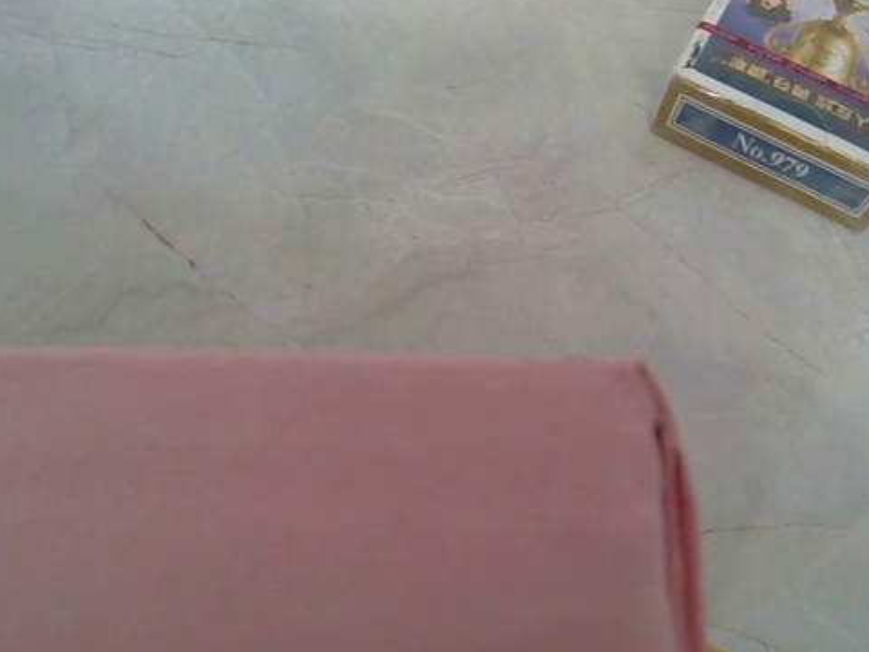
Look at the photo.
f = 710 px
Query: Should a planner that only sees the right half of the picture be able to grasp the paper box seen at (806, 84)?
Options: no | yes
Result: yes
Query: If this photo were flipped vertically, which side would the paper box seen at (806, 84) be on, right or left?
Options: left | right
Result: right
